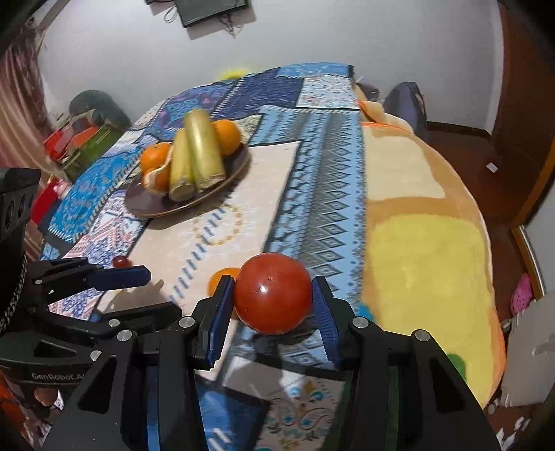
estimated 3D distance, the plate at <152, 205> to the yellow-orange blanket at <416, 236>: 30.9cm.
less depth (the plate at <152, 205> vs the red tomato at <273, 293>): The red tomato.
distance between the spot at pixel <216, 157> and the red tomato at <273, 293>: 18.1cm.
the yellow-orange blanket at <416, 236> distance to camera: 16.3cm.
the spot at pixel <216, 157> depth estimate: 22.8cm.
